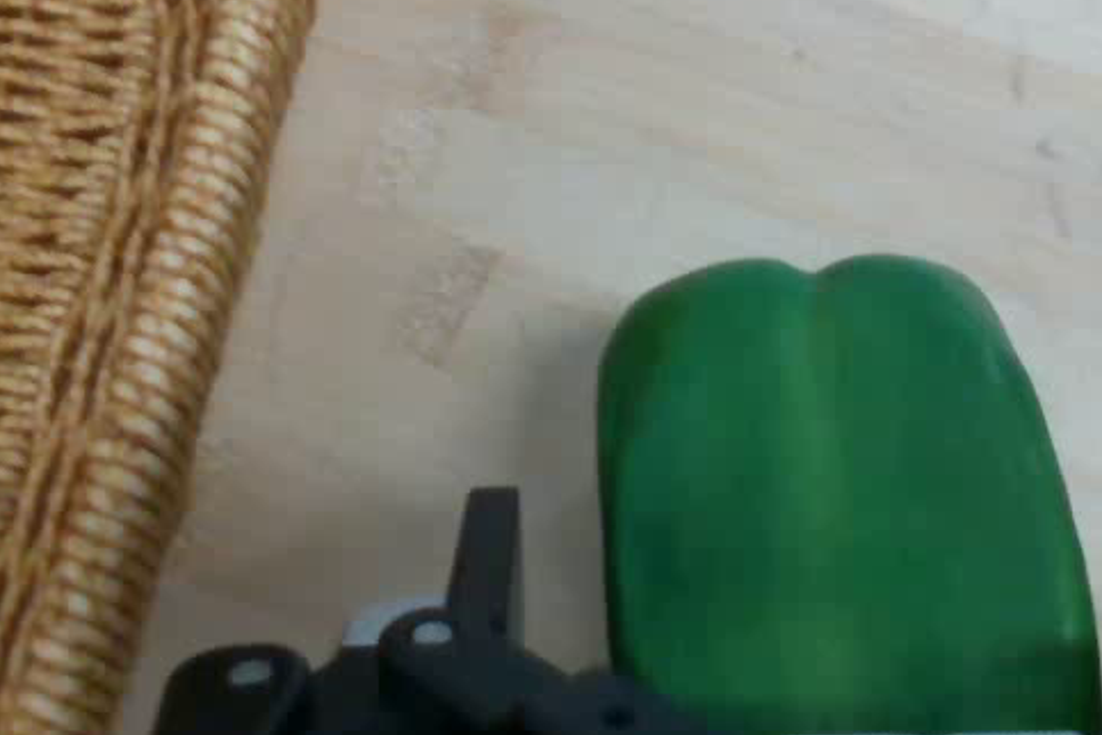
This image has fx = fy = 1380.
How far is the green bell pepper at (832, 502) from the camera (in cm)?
17.8
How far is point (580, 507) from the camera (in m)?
0.23
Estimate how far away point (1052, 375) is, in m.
0.23
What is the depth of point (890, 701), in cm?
16.3
